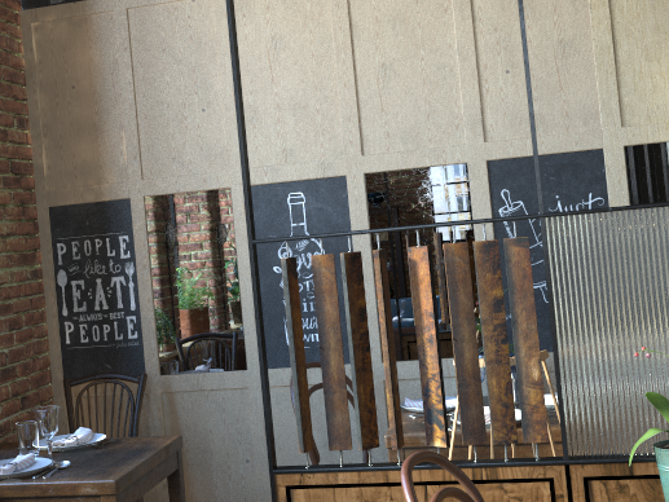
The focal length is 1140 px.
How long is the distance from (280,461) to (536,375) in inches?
82.8

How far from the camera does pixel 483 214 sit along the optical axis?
461 cm

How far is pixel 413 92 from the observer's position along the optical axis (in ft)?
15.2

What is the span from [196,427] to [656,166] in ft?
6.91

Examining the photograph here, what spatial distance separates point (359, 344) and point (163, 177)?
6.87 ft

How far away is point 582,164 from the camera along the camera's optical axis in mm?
4563

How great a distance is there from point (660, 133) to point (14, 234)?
2.58 meters

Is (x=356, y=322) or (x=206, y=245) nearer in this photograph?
(x=356, y=322)

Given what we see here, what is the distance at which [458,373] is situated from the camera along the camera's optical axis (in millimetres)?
2903

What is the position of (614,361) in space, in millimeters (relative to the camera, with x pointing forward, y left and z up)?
(2870, -662, -263)

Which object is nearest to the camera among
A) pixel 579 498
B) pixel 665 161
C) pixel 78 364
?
pixel 579 498

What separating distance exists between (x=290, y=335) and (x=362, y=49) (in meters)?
2.02

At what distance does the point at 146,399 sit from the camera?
4.85m

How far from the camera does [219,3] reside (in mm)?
4738

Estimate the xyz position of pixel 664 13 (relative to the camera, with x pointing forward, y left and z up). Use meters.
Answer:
(4.50, -1.23, 0.90)

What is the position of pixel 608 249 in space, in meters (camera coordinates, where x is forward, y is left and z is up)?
(2.86, -0.65, 0.01)

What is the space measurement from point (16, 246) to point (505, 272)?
199 centimetres

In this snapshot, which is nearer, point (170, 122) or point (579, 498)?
point (579, 498)

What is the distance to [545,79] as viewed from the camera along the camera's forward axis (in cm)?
457

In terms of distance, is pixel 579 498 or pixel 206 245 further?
pixel 206 245

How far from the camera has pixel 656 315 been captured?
2853mm

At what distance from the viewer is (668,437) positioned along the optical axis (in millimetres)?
2859

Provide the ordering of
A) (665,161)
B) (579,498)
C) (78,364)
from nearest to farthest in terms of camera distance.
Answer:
(579,498) → (665,161) → (78,364)
